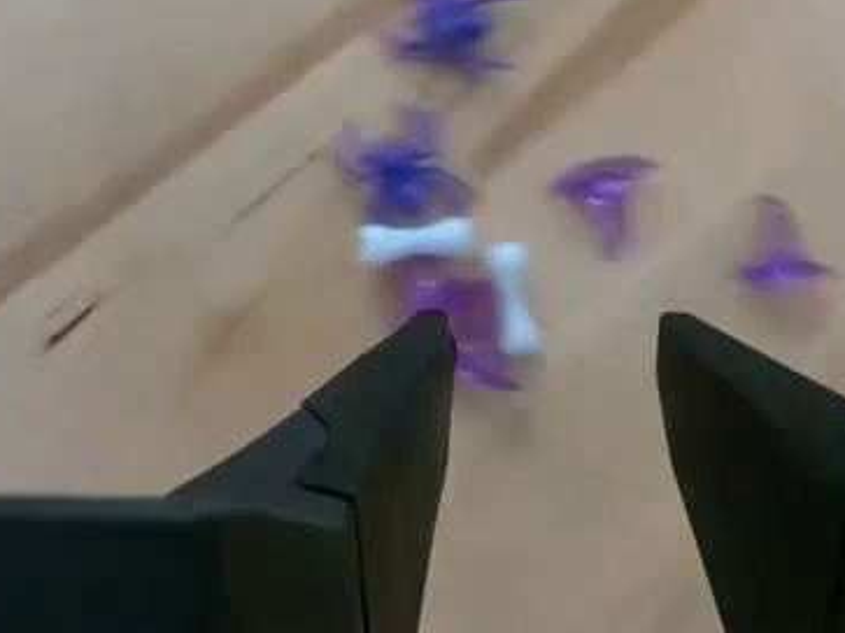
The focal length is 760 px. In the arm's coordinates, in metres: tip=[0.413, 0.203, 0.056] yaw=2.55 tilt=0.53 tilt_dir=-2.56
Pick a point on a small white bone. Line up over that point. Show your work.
Small white bone: pixel (441, 238)
Where the gripper would land: (481, 341)
Error right in the image ~ -0.009 m
Error up in the image ~ 0.023 m
Image right, in the arm's axes = (cos(yaw), sin(yaw)) = (cos(2.55), sin(2.55)) = (-0.830, 0.558)
Image up, in the arm's axes = (-sin(yaw), cos(yaw)) = (-0.558, -0.830)
Move = error right * image right + error up * image up = -0.009 * (-0.830, 0.558) + 0.023 * (-0.558, -0.830) = (-0.005, -0.024) m
Goal = tip + move = (0.413, 0.203) + (-0.005, -0.024) = (0.408, 0.179) m
Length of the move = sqrt((-0.005)**2 + (-0.024)**2) = 0.025 m
Lined up already (within 0.02 m)? 0.025 >= 0.02, so no
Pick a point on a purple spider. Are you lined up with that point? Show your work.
Purple spider: pixel (394, 166)
Where the gripper would land: (481, 341)
Error right in the image ~ -0.020 m
Error up in the image ~ 0.038 m
Image right, in the arm's axes = (cos(yaw), sin(yaw)) = (cos(2.55), sin(2.55)) = (-0.830, 0.558)
Image up, in the arm's axes = (-sin(yaw), cos(yaw)) = (-0.558, -0.830)
Move = error right * image right + error up * image up = -0.020 * (-0.830, 0.558) + 0.038 * (-0.558, -0.830) = (-0.005, -0.043) m
Goal = tip + move = (0.413, 0.203) + (-0.005, -0.043) = (0.408, 0.160) m
Length of the move = sqrt((-0.005)**2 + (-0.043)**2) = 0.043 m
Lined up (within 0.02 m)? 0.043 >= 0.02, so no
